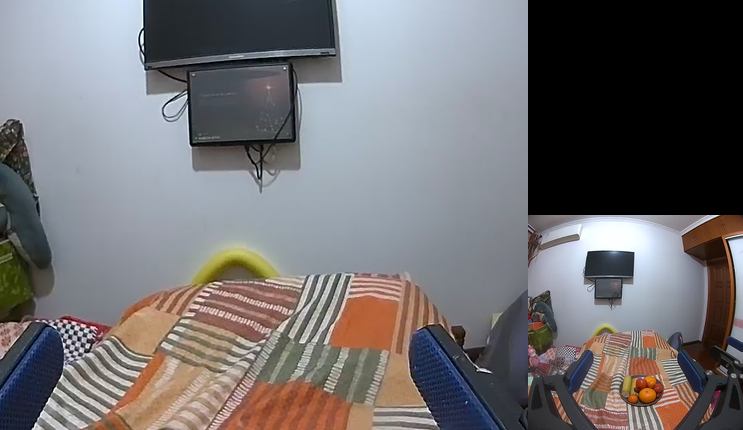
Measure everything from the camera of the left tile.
Quick one: depth of the point at (54,112)? Answer in a sentence. -> The distance from the camera to the point at (54,112) is 1.65 metres.
Does the point at (111,242) lie beyond 4 metres of the camera? -> no
Give the 3D distance separating the point at (212,115) and the point at (438,263). Answer in a sentence. -> Between the point at (212,115) and the point at (438,263), the distance is 1.06 metres.
So how far away from us is the point at (409,122) in this picture? Answer in a sentence. -> The estimated depth of the point at (409,122) from the camera is 1.50 metres.
